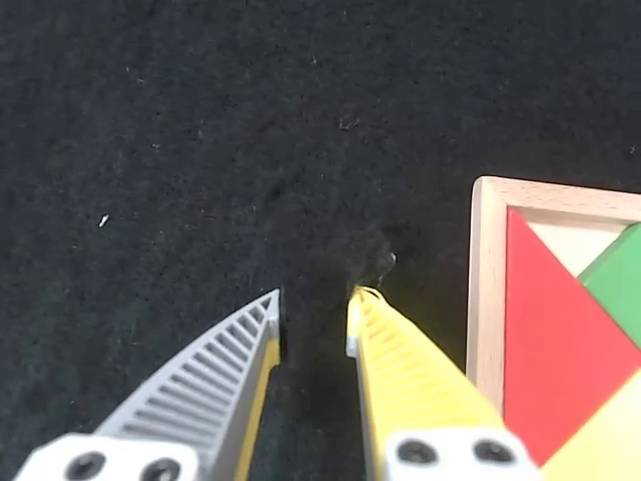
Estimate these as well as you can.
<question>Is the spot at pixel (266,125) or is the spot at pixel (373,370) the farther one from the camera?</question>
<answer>The spot at pixel (266,125).</answer>
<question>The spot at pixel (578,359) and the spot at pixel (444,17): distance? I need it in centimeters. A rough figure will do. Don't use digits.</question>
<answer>Thirteen centimetres.</answer>
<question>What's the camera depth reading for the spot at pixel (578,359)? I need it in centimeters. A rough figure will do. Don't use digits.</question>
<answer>Fifteen centimetres.</answer>
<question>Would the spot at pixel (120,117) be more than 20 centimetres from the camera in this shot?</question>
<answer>No.</answer>
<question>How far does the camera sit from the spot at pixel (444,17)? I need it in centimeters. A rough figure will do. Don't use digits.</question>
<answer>Eighteen centimetres.</answer>
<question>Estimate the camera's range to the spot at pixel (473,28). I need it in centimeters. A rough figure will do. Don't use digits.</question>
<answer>Eighteen centimetres.</answer>
